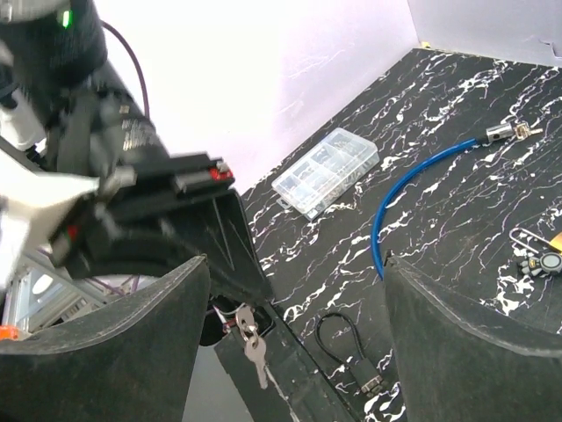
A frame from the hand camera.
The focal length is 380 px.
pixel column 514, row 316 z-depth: 46.3 centimetres
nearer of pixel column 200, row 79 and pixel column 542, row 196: pixel column 542, row 196
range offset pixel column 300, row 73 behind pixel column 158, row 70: 13.7 centimetres
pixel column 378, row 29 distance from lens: 95.5 centimetres
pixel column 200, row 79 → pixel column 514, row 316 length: 71.9 centimetres
